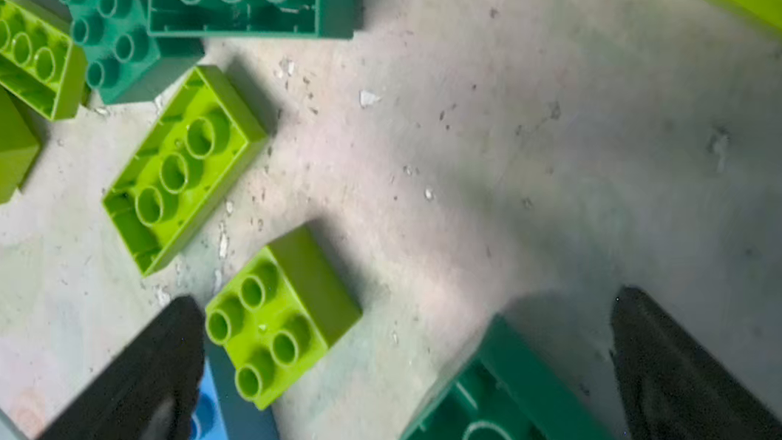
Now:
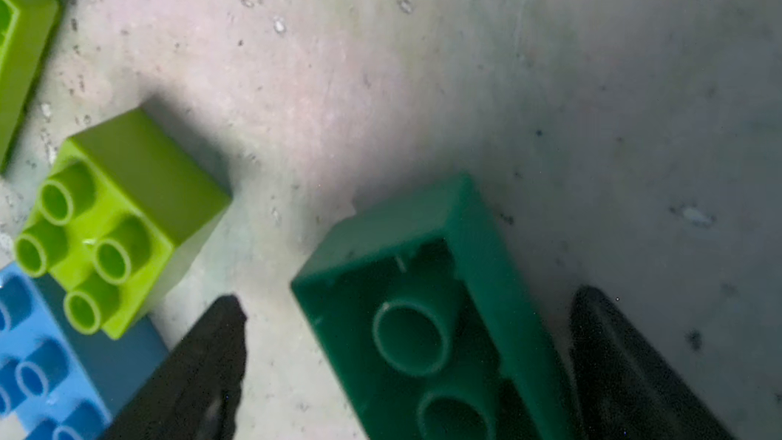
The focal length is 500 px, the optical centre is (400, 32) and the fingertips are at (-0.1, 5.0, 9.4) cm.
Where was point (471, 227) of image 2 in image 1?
[555, 387]
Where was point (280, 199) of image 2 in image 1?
[401, 325]
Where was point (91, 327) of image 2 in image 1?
[252, 396]
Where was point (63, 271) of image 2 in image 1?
[232, 344]
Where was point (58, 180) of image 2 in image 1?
[256, 275]
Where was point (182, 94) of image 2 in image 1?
[341, 223]
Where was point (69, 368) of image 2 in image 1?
[214, 424]
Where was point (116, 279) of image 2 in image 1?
[284, 363]
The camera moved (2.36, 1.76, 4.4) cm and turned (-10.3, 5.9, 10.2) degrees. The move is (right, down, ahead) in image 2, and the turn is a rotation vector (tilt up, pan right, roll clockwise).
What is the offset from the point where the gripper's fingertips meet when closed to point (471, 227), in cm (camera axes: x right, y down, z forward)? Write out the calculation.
Match in image 1: (555, 387)
Lens distortion: small
Corrected for the turn = (555, 387) rotated by (10.3, -5.9, -10.2) degrees = (534, 235)
Shift in x = 534 - 471 = 63 px
Pixels from centre = 534 - 400 = 134 px
Depth = (focal length × move right - pixels from centre × move ahead) / shift = (500 × 2.36 - 134 × 4.4) / 63 = (1180 - 589.6) / 63 = 590.4 / 63 = 9.4 cm
Right of the camera ≈ 1.3 cm
Down from the camera ≈ 3.4 cm
From the fingertips = (right, down, depth) - fingertips = (1.3, 3.4, 9.4) - (-0.1, 5.0, 9.4) = (1.4, -1.6, 0.0) cm
Between the fingers? maybe
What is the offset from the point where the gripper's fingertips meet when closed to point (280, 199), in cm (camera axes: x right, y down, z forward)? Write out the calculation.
Match in image 1: (401, 325)
Lens distortion: small
Corrected for the turn = (401, 325) rotated by (10.3, -5.9, -10.2) degrees = (392, 215)
Shift in x = 392 - 280 = 112 px
Pixels from centre = 392 - 400 = -8 px
Depth = (focal length × move right - pixels from centre × move ahead) / shift = (500 × 2.36 - (-8) × 4.4) / 112 = (1180 - (-35.2)) / 112 = 1215.2 / 112 = 10.8 cm
Right of the camera ≈ -2.6 cm
Down from the camera ≈ 3.4 cm
From the fingertips = (right, down, depth) - fingertips = (-2.6, 3.4, 10.8) - (-0.1, 5.0, 9.4) = (-2.5, -1.6, 1.4) cm
Between the fingers? no
